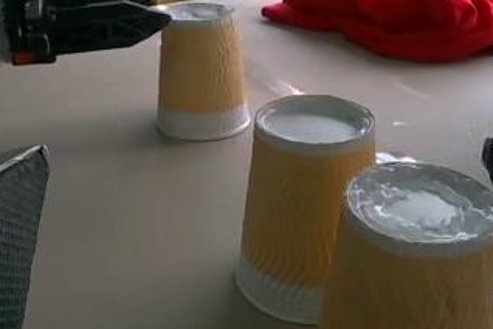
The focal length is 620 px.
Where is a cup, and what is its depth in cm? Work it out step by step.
Pixel: (315, 140)
Opposite edges: (291, 322), (321, 94)
Span in the image = √((321 - 291)² + (322 - 94)²) = 230 px
Physical span ≈ 10.3 cm
Depth = focal length × physical span / span in the image = 620 × 10.3 / 230 = 27.8 cm
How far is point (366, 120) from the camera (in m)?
0.271
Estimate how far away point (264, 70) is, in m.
0.572
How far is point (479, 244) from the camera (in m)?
0.190
